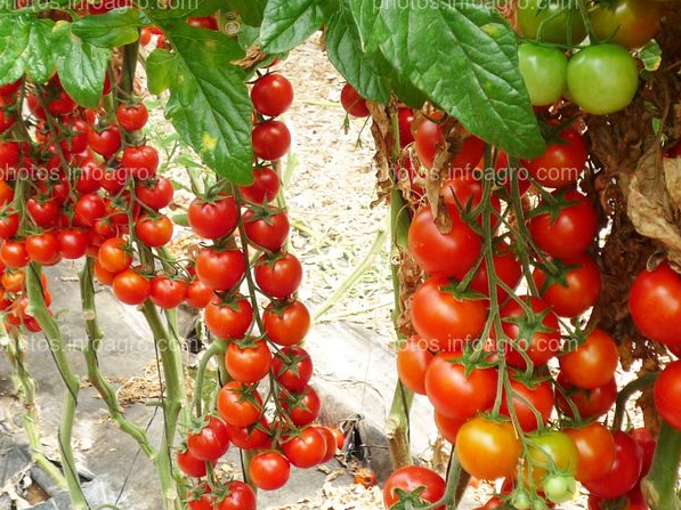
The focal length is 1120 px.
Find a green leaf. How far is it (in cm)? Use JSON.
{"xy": [210, 99], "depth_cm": 61.4}
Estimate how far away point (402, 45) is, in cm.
43.5
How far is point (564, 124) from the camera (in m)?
0.472
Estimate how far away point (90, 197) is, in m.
0.918
